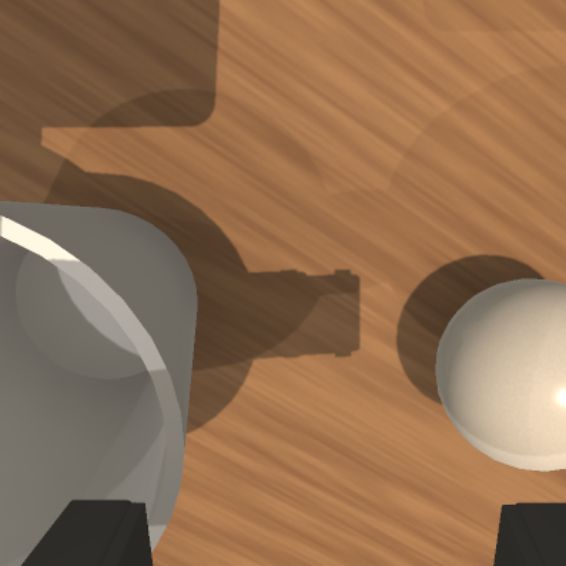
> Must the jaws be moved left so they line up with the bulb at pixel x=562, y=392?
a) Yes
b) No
b
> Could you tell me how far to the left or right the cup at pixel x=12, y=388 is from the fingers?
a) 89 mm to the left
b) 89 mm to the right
a
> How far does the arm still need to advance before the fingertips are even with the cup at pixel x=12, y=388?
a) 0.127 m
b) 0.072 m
b
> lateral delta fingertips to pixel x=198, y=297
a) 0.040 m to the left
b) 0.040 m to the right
a
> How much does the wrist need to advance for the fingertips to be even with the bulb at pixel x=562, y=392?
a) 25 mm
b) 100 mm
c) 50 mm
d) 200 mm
c
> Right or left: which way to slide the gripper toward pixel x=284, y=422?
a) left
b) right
a
